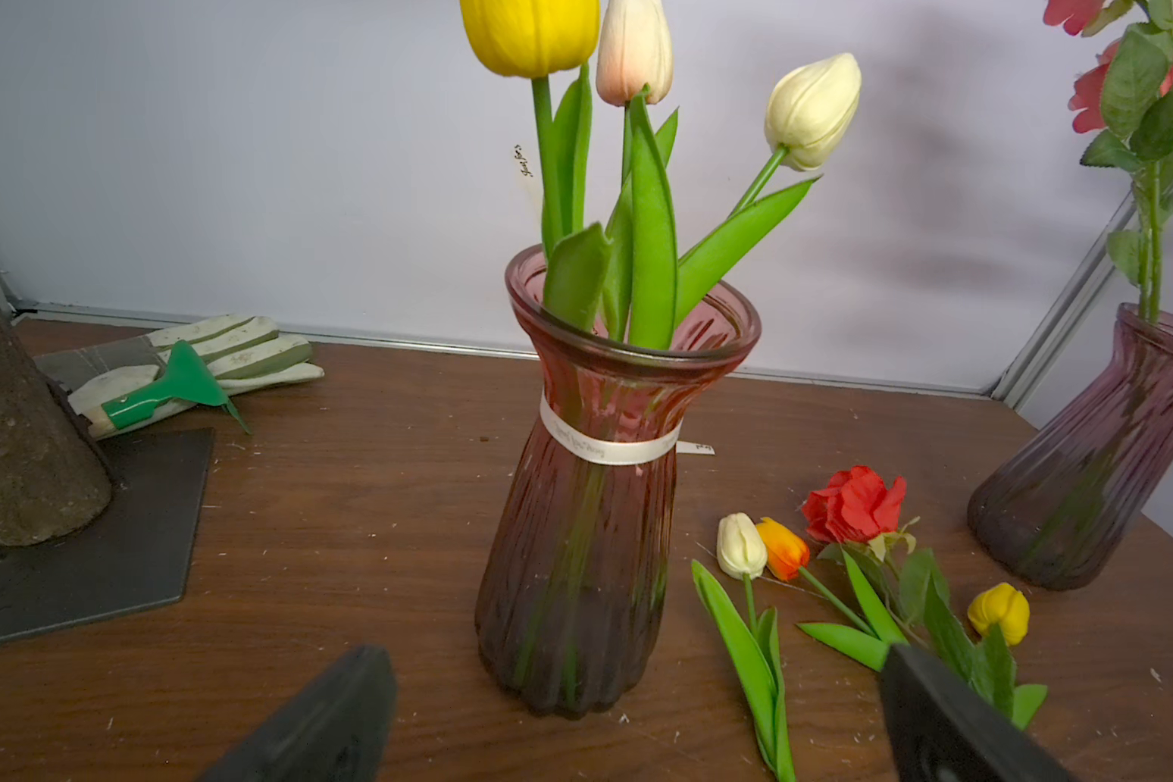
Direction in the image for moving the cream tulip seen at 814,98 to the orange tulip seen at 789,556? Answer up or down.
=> down
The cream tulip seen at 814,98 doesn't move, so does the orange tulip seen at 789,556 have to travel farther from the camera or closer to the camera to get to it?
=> closer
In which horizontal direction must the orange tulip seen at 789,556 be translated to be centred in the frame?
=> left
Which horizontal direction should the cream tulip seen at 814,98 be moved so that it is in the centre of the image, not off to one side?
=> left
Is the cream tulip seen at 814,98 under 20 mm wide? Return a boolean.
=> false
